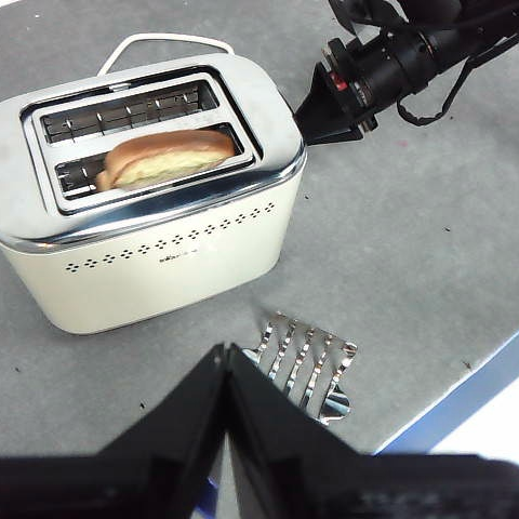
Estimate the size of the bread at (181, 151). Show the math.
Physical span ≈ 10.0 cm
Edges: (103, 171), (229, 139)
Span in the image = √((229 - 103)² + (171 - 139)²) = 130 px
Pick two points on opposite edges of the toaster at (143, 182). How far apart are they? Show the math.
Physical span ≈ 21.4 cm
Edges: (114, 72), (176, 307)
Span in the image = √((176 - 114)² + (307 - 72)²) = 243 px
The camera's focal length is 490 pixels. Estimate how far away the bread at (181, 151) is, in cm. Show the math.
Distance from the camera = focal length × physical span / span in the image = 490 × 10.0 / 130 = 37.7 cm
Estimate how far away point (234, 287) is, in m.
0.497
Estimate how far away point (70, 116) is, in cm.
39.0
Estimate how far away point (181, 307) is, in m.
0.484
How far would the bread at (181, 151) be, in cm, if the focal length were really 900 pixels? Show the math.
Distance from the camera = focal length × physical span / span in the image = 900 × 10.0 / 130 = 69.2 cm
